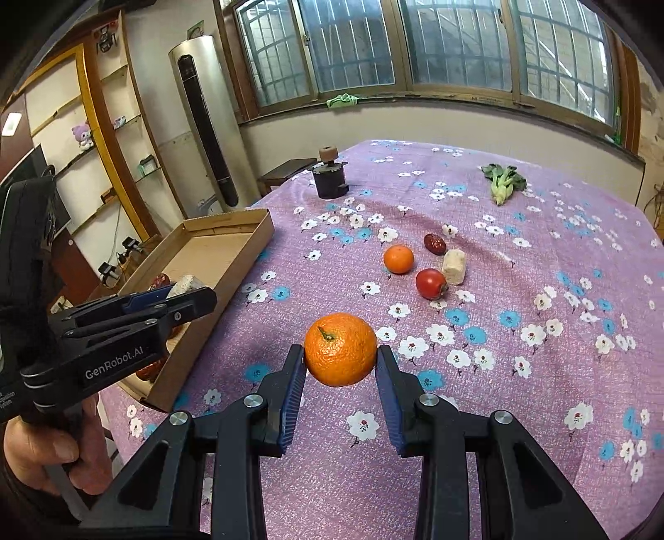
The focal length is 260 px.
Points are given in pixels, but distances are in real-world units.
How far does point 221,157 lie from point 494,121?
5.794 feet

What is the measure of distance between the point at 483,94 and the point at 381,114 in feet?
1.94

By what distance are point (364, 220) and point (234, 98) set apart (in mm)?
2028

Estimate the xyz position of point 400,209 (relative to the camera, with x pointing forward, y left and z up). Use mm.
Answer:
(347, -89, 110)

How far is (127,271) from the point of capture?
135.7 centimetres

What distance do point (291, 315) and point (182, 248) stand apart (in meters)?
0.29

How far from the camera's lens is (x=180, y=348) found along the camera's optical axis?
0.20 m

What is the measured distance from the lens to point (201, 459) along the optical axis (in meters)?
0.06

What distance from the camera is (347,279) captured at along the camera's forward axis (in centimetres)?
28.8

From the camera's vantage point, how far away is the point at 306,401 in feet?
0.62

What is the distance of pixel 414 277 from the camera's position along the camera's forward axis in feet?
0.89

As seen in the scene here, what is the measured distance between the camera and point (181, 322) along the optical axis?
0.439 feet

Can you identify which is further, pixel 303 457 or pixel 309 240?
pixel 309 240

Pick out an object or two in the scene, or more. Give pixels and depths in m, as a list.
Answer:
- orange (340, 349): 0.106 m

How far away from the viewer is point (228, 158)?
1.62m

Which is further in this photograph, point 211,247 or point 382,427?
point 211,247

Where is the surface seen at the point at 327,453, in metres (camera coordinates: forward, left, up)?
(0.158, 0.008, -0.122)

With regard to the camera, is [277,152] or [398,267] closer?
[398,267]
